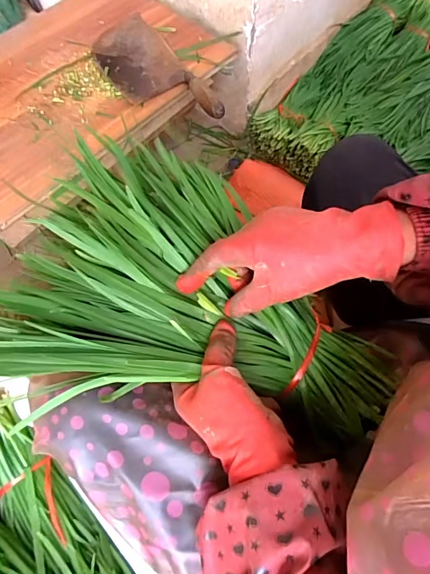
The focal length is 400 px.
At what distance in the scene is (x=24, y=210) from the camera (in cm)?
61.5

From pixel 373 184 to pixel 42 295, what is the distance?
0.372 m

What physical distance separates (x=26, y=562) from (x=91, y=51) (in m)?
0.806

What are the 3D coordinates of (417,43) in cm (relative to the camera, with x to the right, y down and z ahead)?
(51.9, -62.7, 99.7)

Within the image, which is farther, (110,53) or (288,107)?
(288,107)

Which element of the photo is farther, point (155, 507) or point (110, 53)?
point (110, 53)

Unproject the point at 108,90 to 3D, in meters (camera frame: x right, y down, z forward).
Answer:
(-0.190, -0.354, 0.714)

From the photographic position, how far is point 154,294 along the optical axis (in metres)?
0.354

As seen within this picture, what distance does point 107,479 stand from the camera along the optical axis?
33.0 cm

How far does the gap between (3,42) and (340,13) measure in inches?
31.02

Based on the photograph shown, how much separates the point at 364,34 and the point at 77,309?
3.551 feet

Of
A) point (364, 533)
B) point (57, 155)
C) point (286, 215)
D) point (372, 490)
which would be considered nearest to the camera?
point (364, 533)

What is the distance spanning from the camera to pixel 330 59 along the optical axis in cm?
101.7

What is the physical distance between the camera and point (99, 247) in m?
0.351

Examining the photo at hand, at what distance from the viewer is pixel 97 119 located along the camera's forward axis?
0.691 m

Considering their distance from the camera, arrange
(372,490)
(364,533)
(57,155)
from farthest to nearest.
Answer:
(57,155) > (372,490) > (364,533)

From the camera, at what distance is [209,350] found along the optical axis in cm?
33.0

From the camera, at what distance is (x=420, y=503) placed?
0.627ft

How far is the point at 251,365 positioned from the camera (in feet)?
1.145

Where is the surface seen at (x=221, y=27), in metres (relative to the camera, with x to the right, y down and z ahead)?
(0.014, -0.536, 0.809)

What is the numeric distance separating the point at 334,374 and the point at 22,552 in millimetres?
383

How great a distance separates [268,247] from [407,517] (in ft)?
0.613

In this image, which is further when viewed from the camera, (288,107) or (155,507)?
(288,107)
